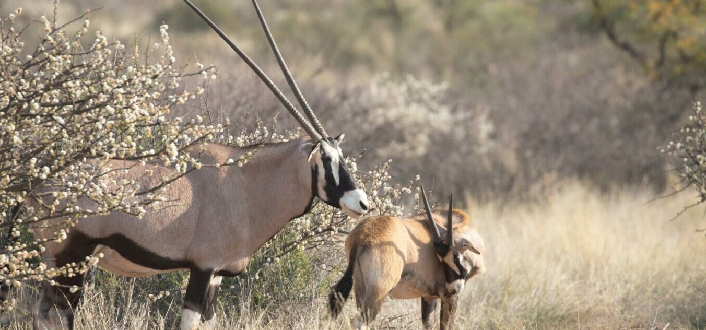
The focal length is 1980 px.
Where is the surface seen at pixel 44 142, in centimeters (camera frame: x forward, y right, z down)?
(1040, -162, -12)

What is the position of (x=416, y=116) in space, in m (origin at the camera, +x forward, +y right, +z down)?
(31.36, 1.01, -0.76)

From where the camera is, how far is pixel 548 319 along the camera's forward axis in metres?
16.4

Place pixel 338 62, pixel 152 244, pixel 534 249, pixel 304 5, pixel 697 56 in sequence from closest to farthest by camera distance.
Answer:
pixel 152 244, pixel 534 249, pixel 697 56, pixel 338 62, pixel 304 5

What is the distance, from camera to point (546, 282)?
1781 centimetres

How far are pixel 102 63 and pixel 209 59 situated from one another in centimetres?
1510

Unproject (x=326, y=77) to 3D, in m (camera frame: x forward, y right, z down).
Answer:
(40.04, -0.53, -1.77)

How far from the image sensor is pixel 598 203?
88.7ft

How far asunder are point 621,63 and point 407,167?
1358 cm

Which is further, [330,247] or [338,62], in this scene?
[338,62]

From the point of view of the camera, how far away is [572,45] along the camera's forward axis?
5067 centimetres

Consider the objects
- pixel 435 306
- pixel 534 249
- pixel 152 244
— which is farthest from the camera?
pixel 534 249

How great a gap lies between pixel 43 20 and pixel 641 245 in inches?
493

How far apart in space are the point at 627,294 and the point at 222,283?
5.18 m

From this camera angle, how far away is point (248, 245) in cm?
1160

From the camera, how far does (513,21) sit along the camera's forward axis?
192 feet

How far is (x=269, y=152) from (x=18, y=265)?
2.55 m

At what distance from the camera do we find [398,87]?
34405 millimetres

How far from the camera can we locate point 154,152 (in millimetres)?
11449

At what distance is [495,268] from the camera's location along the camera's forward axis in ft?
61.5

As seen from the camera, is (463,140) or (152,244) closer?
(152,244)

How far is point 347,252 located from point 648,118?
23.0m

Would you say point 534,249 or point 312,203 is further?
point 534,249
